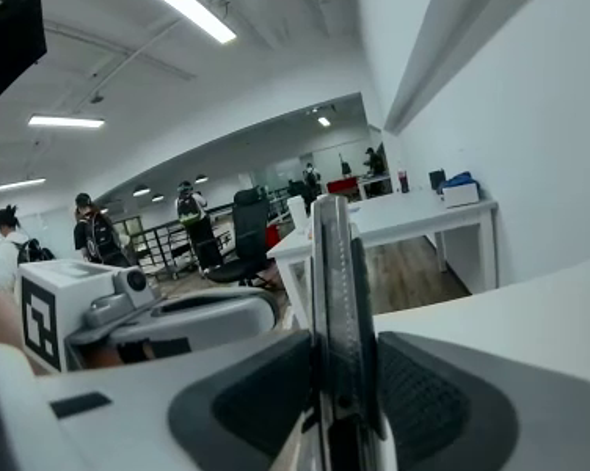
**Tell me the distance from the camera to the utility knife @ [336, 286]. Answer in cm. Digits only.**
12

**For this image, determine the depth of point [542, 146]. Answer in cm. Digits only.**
39

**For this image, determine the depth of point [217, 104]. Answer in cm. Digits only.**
357

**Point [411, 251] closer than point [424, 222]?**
no

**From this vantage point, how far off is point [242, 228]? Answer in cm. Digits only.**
238

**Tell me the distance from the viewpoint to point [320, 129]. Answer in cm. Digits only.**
427

